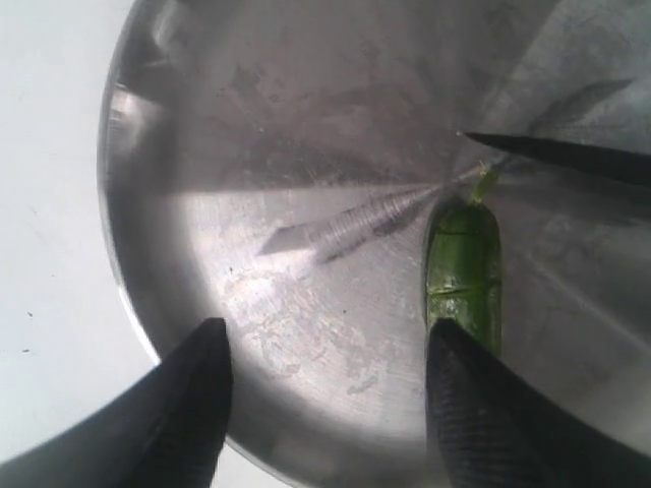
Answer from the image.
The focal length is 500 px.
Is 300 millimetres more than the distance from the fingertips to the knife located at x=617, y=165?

Yes

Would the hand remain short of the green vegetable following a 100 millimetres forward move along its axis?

No

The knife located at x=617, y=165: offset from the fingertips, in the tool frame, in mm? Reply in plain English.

Go 110 millimetres to the right, 25 millimetres up and 86 millimetres forward.

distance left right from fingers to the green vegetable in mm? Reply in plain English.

Maybe 50 millimetres to the right.

